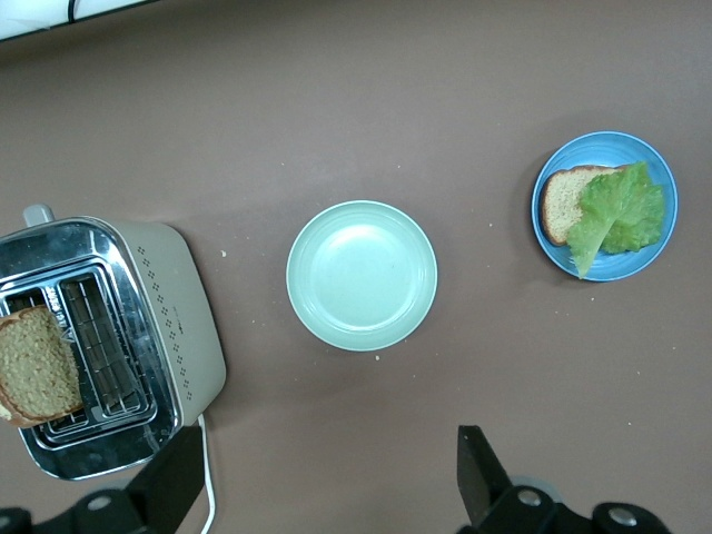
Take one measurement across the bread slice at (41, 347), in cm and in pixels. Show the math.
Physical size ≈ 10.8 cm
Edges: (41, 306), (41, 423)
Size in the image = 423 − 306 = 117 px
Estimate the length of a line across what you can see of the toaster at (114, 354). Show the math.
Physical size ≈ 24.5 cm
Edges: (92, 217), (133, 465)
Size in the image = √((133 − 92)² + (465 − 217)²) = 251 px
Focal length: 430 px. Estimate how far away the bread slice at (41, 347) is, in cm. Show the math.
Distance = focal length × physical size ÷ size in the image = 430 × 10.8 ÷ 117 = 39.7 cm
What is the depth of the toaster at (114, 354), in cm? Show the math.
Distance = focal length × physical size ÷ size in the image = 430 × 24.5 ÷ 251 = 42.0 cm
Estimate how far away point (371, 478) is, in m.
0.614
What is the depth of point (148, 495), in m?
0.114
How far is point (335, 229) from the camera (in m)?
0.576
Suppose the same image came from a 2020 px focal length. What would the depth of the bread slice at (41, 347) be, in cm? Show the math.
Distance = focal length × physical size ÷ size in the image = 2020 × 10.8 ÷ 117 = 186.5 cm
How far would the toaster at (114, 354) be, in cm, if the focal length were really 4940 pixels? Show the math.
Distance = focal length × physical size ÷ size in the image = 4940 × 24.5 ÷ 251 = 482.2 cm
